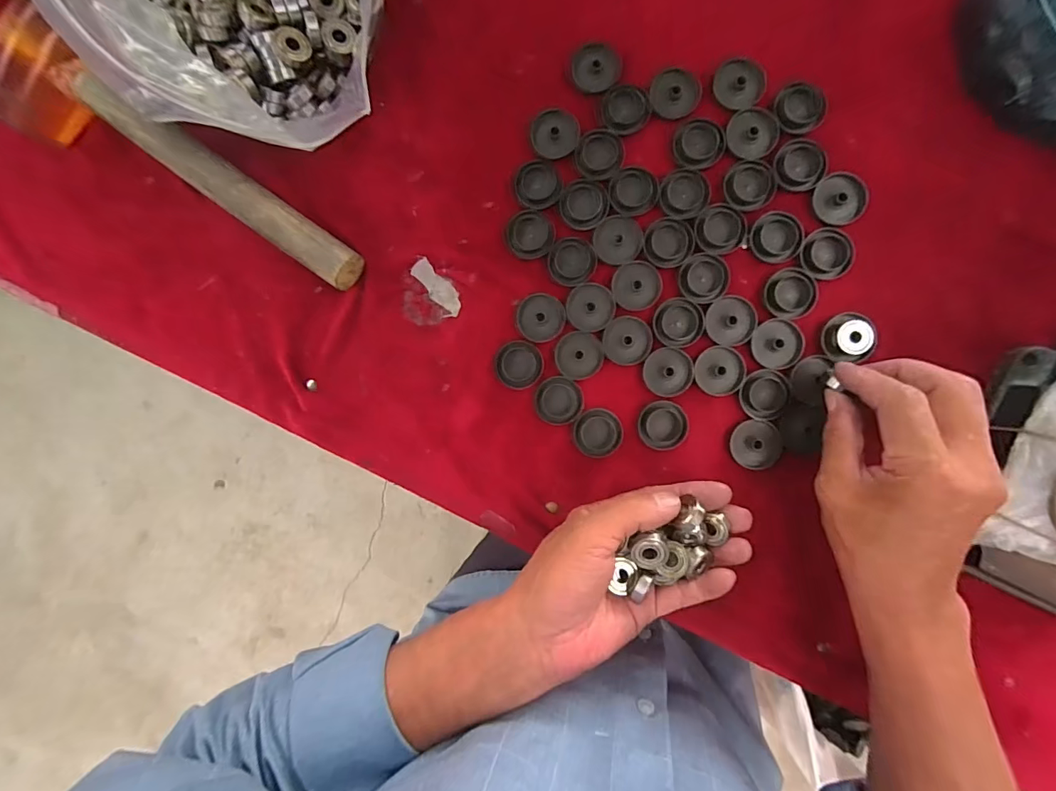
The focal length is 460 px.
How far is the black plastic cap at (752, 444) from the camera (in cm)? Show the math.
Edges: (728, 444), (783, 444)
True size ≈ 3.7 cm
Size in the image = 783 - 728 = 55 px
Distance from the camera = focal length * true size / size in the image = 460 * 3.7 / 55 = 30.9 cm
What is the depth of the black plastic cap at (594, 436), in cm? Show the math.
Edges: (572, 433), (622, 433)
True size ≈ 3.5 cm
Size in the image = 622 - 572 = 50 px
Distance from the camera = focal length * true size / size in the image = 460 * 3.5 / 50 = 32.2 cm
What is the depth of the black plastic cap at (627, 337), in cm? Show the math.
Edges: (601, 340), (652, 340)
True size ≈ 3.5 cm
Size in the image = 652 - 601 = 51 px
Distance from the camera = focal length * true size / size in the image = 460 * 3.5 / 51 = 31.6 cm
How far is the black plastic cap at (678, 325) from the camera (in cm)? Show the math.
Edges: (652, 322), (703, 322)
True size ≈ 3.4 cm
Size in the image = 703 - 652 = 51 px
Distance from the camera = focal length * true size / size in the image = 460 * 3.4 / 51 = 30.7 cm
